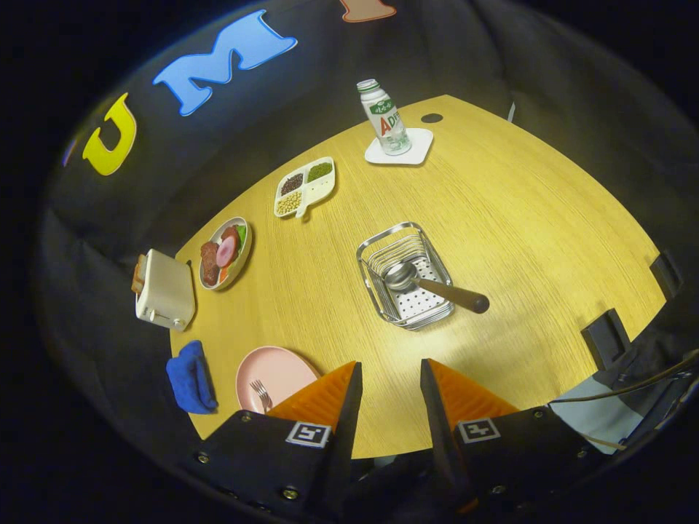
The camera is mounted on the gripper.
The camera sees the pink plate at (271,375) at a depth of 33.0 cm.
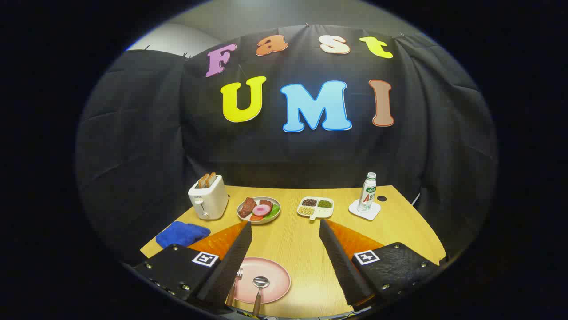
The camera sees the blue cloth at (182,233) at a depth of 35.2 cm.
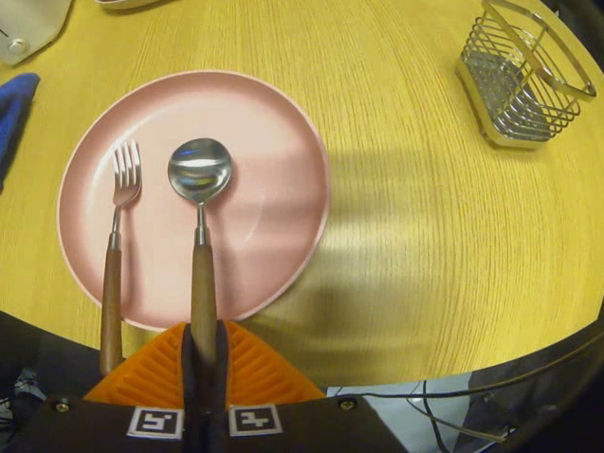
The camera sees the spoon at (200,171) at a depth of 17.9 cm.
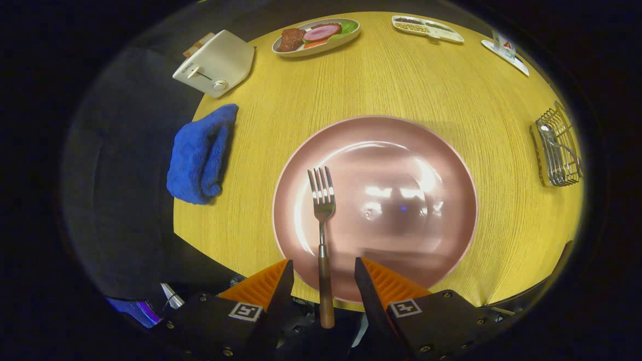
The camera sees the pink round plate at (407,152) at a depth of 15.6 cm.
